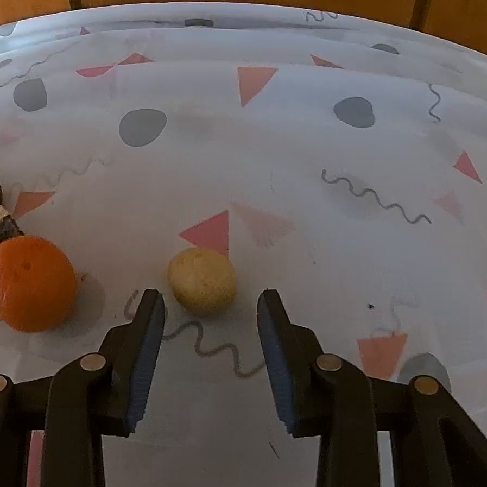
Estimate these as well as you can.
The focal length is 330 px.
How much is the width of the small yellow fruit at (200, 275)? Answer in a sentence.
The span of the small yellow fruit at (200, 275) from edge to edge is 2.4 centimeters.
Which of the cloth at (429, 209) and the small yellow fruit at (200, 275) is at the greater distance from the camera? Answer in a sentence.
Checking the cloth at (429, 209) against the small yellow fruit at (200, 275), the farther from the camera turns out to be the cloth.
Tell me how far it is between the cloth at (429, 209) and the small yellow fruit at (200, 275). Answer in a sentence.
The cloth at (429, 209) and the small yellow fruit at (200, 275) are 13.4 centimeters apart.
